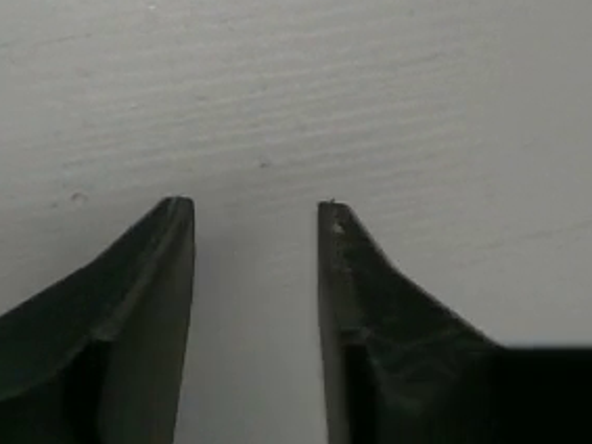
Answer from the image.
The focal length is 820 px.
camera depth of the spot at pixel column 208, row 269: 247 mm
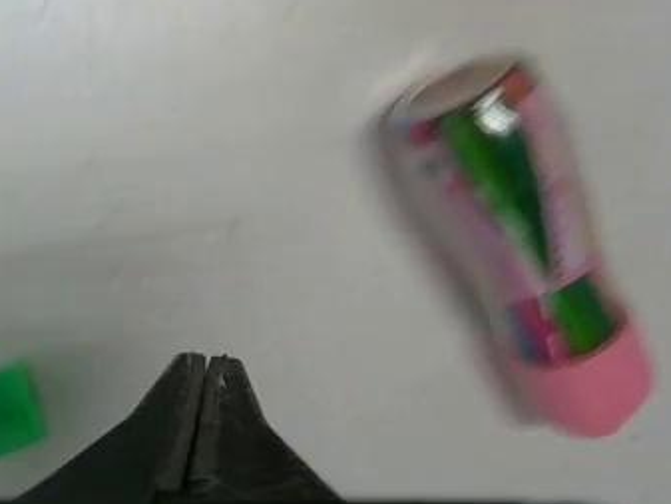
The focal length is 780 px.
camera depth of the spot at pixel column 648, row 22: 286 mm
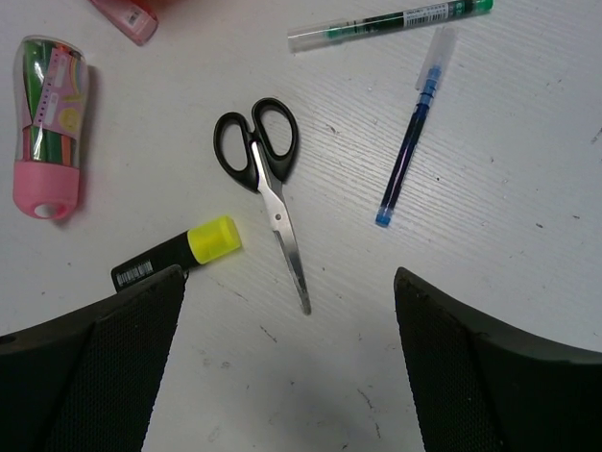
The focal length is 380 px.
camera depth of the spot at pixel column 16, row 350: 68 mm
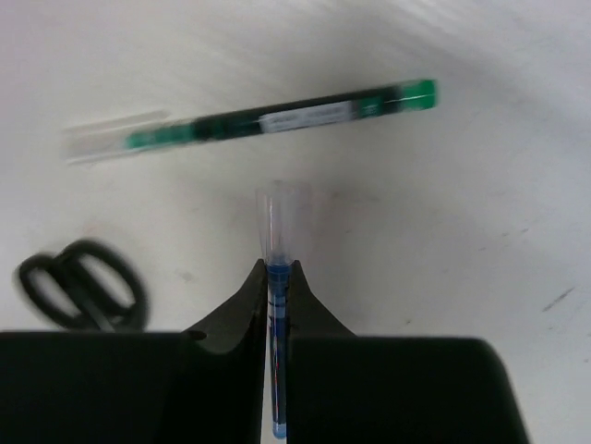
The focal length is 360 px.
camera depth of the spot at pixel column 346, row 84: 125 mm
